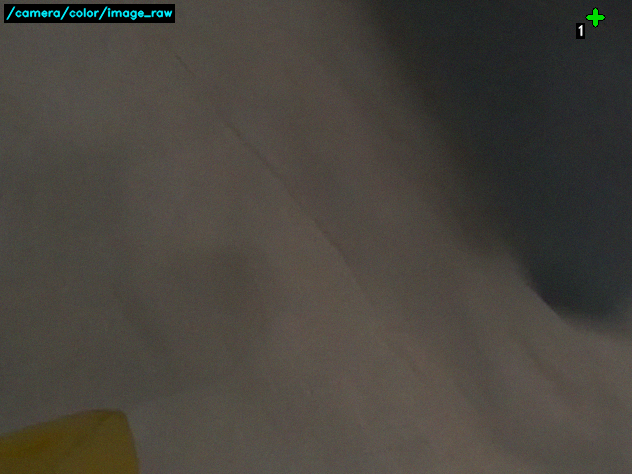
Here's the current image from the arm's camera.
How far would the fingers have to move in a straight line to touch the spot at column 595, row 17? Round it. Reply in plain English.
Something like 0.18 meters.

